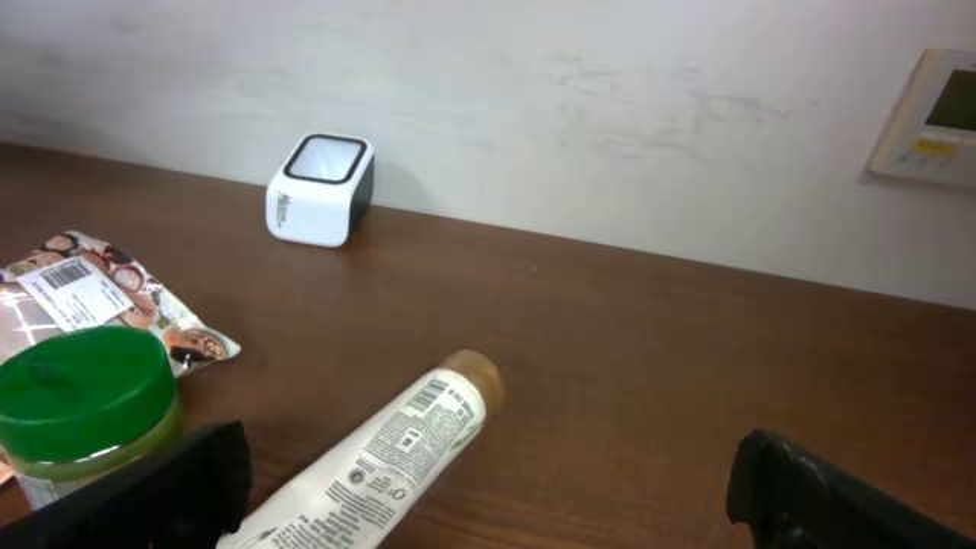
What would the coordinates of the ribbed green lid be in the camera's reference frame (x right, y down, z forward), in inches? (-6.9, 1.9, 8.5)
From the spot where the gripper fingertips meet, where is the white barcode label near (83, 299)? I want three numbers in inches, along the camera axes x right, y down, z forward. (-10.8, -0.7, 9.5)
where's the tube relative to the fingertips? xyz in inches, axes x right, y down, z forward (-2.6, 2.9, 5.4)
